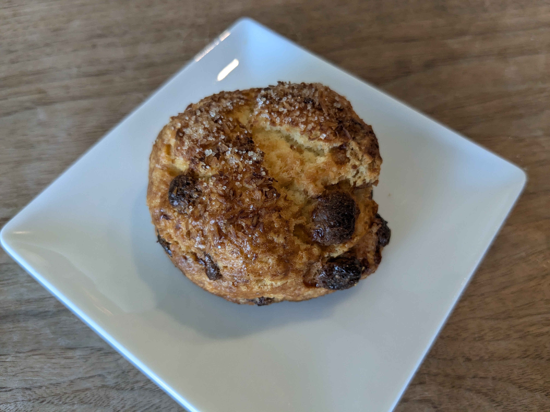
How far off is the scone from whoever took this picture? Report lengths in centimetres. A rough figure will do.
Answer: 17 cm
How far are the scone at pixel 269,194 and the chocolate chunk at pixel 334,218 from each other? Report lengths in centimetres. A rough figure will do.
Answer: 2 cm
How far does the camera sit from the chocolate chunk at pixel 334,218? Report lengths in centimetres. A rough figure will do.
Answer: 17 cm
